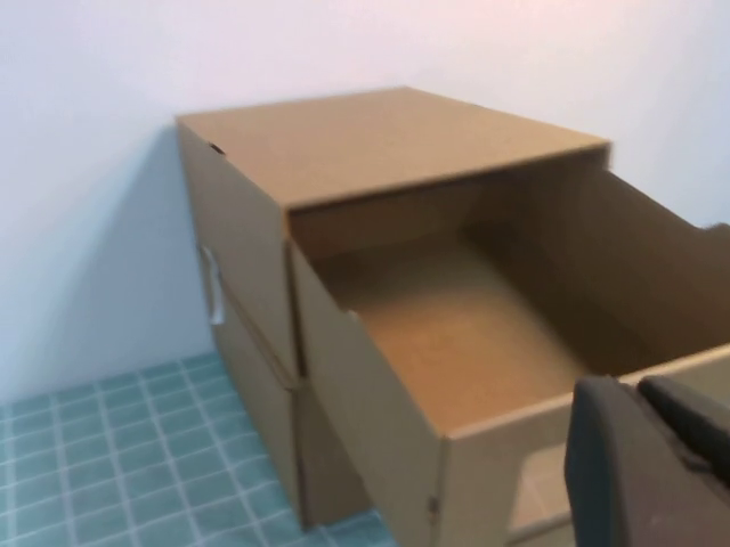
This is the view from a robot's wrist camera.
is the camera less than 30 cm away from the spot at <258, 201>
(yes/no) no
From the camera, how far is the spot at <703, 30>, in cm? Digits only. 84.4
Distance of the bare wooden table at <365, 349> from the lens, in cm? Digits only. not in the image
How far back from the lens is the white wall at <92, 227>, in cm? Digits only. 69.1
